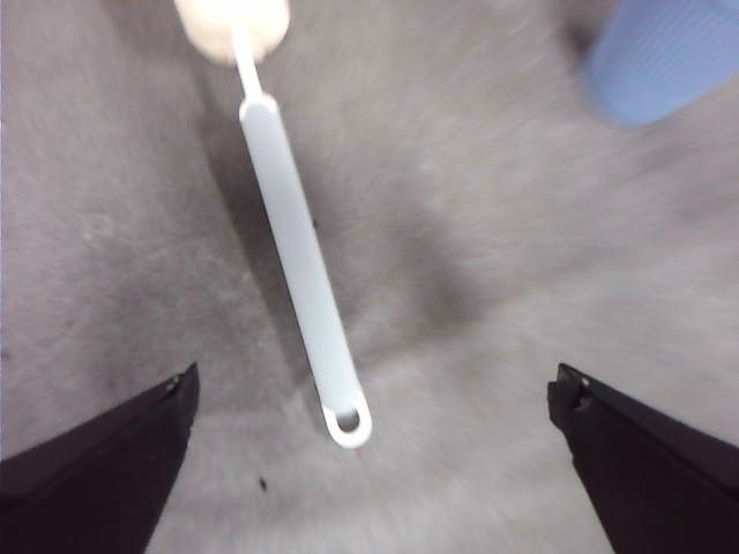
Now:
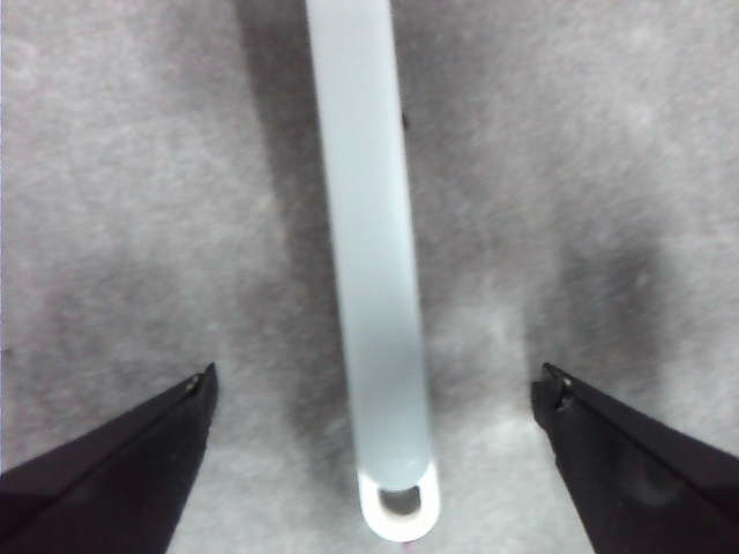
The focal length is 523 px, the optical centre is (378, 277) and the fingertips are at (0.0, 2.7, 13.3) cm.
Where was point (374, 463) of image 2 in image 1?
[331, 400]
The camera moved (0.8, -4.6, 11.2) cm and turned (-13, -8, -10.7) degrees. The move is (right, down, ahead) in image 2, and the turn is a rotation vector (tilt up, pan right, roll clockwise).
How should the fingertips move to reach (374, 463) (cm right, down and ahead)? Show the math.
Same point in image 1: (331, 400)
Lens distortion: small
Without the rotation = (331, 400) rotated by (13, 8, 10.7) degrees = (394, 276)
Shift in y = 276 - 463 = -187 px
Pixels from centre = 276 - 277 = -1 px
Depth = (focal length * move down - pixels from centre * move ahead) / shift = (523 * (-4.6) - (-1) * 11.2) / (-187) = (-2405.8 - (-11.2)) / (-187) = -2394.6 / (-187) = 12.8 cm
Right of the camera = (x - centre x) * depth / focal length = (374 - 378) * 12.8 / 523 = -0.1 cm
Down from the camera = (y - centre y) * depth / focal length = (463 - 277) * 12.8 / 523 = 4.6 cm
Offset = (right, down, depth) - fingertips = (-0.1, 4.6, 12.8) - (0.0, 2.7, 13.3) = (-0.1, 1.9, -0.5) cm
Between the fingers? maybe
